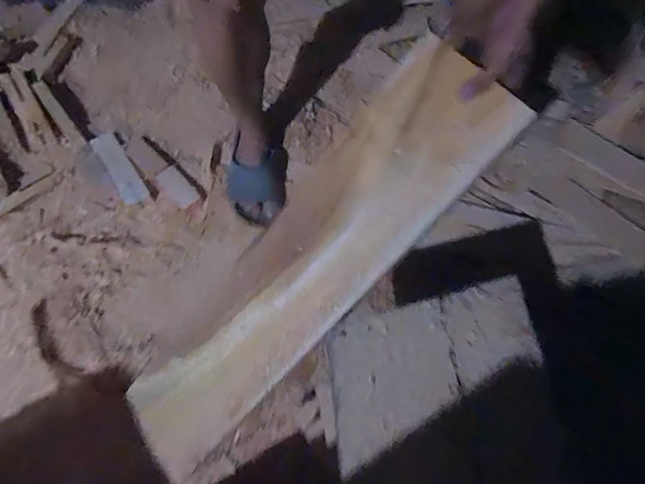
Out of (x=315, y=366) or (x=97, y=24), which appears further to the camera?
(x=97, y=24)

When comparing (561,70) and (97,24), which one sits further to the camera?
(97,24)

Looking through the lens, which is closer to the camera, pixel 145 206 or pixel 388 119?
pixel 388 119

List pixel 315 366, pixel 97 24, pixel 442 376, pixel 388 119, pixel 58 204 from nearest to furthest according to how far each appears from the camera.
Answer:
pixel 442 376, pixel 388 119, pixel 315 366, pixel 58 204, pixel 97 24

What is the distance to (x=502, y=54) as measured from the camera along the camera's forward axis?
0.497m

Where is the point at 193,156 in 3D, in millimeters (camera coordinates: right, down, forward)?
(-287, -191, 941)

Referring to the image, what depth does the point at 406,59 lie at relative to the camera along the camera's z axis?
103.6 centimetres

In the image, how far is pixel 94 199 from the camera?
0.894m

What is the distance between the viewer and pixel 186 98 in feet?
3.289

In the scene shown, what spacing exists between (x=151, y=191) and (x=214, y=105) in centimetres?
25.2

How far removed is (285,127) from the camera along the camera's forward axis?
93.6cm

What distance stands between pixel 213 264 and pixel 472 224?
538 mm

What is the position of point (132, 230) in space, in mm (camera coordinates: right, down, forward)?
(-398, -24, 881)

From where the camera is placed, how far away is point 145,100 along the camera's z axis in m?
1.008

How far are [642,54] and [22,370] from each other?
1.442m

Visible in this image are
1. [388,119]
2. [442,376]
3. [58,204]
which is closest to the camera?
[442,376]

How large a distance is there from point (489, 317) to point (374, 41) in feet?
2.608

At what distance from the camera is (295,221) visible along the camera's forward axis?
24.32 inches

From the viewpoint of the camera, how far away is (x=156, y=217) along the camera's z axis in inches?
35.18

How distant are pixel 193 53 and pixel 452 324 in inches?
35.48

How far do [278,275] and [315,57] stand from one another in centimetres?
98.8

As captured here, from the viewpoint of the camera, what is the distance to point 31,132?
94.0 centimetres

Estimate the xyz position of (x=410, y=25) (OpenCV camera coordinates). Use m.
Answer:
(0.220, -0.541, 1.045)
